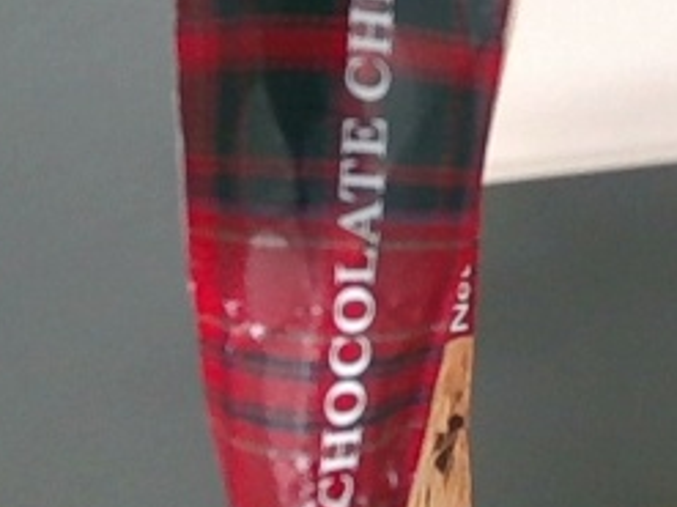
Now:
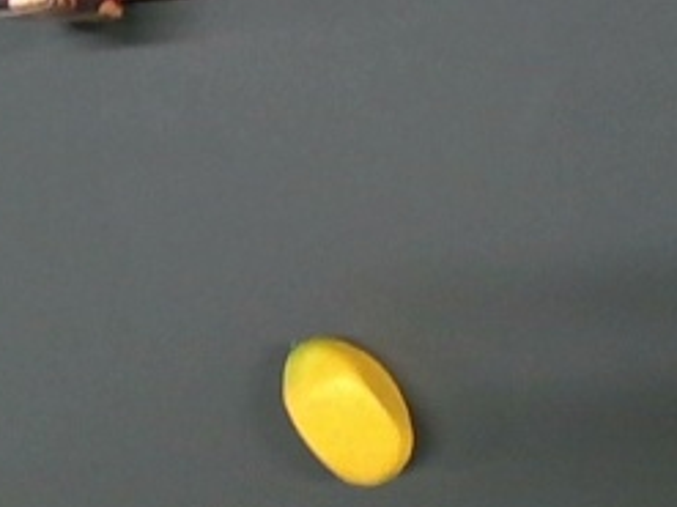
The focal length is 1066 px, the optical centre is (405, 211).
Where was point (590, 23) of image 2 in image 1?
out of view
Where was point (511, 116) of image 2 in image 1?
out of view
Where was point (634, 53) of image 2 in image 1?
out of view
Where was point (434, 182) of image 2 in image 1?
out of view
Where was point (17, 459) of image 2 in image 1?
out of view
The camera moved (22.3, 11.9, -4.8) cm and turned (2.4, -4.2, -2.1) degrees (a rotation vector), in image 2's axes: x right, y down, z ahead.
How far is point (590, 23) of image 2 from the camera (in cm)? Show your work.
Same point in image 1: out of view, so can't triangulate
Depth by eye ≈ 52.6 cm
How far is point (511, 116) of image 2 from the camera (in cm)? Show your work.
Same point in image 1: out of view, so can't triangulate
Depth by eye ≈ 53.8 cm
